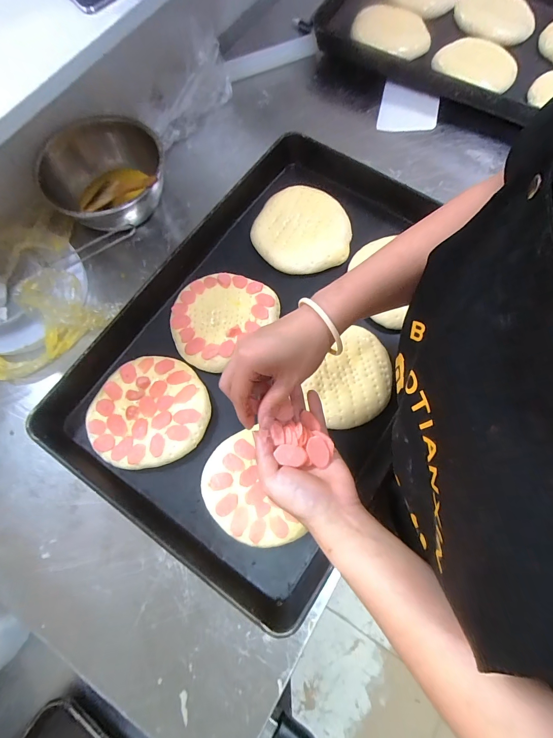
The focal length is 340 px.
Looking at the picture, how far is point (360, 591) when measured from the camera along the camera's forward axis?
262 millimetres

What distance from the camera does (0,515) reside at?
43.4 cm

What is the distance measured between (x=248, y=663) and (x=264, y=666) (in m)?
0.018

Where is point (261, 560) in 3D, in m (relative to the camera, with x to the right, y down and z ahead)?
(-0.018, 0.227, 0.404)

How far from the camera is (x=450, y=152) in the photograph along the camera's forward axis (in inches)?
24.63

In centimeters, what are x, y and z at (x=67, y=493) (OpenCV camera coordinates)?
(-27.3, 16.2, 44.3)

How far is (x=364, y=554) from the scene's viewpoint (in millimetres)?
262

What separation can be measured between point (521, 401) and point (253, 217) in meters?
0.509

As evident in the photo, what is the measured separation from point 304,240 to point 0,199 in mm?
465

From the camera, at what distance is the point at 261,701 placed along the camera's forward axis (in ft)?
1.208

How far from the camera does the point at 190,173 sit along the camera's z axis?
62.9cm

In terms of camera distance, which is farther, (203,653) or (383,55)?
(383,55)

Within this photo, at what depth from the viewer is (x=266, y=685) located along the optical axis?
37.3cm

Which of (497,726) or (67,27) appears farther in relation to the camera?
(67,27)

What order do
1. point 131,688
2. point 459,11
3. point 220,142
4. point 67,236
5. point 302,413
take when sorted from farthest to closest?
point 459,11 → point 220,142 → point 67,236 → point 131,688 → point 302,413

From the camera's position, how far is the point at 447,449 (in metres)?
0.207

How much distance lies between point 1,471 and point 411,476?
0.509 meters

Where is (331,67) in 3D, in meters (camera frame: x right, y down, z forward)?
(0.110, -0.610, 0.689)

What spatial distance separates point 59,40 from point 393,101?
57.1cm

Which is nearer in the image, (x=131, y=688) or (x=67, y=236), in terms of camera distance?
(x=131, y=688)

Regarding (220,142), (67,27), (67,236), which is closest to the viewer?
(67,27)

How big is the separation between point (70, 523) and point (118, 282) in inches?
13.98

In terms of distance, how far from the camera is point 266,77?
69.1cm
